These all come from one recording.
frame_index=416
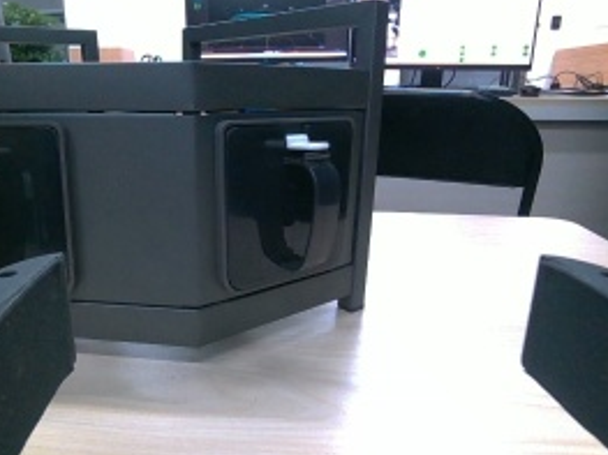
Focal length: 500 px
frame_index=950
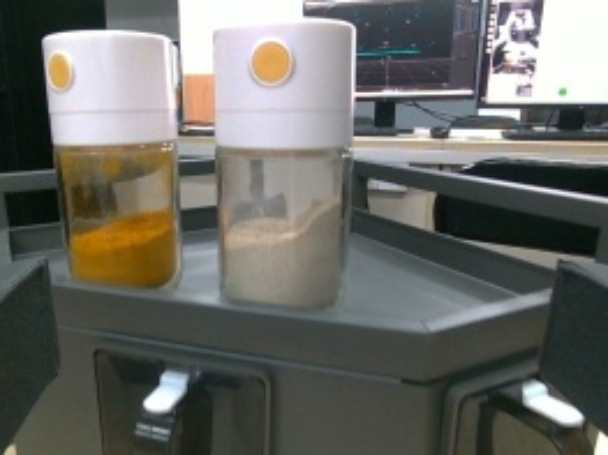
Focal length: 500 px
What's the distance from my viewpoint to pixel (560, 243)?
About 93.0 centimeters.
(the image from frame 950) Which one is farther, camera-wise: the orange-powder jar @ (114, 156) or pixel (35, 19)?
Pixel (35, 19) sits farther back.
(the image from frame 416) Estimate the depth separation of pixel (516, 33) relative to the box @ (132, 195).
Close to 158.2 centimeters.
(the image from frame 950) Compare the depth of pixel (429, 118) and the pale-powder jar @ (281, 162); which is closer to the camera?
Closer: the pale-powder jar @ (281, 162)
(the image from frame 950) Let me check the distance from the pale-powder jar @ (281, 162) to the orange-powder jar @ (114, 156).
It comes to 6.7 centimeters.
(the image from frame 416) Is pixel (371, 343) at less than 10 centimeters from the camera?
No.
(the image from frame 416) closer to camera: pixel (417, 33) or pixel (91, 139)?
Pixel (91, 139) is nearer.
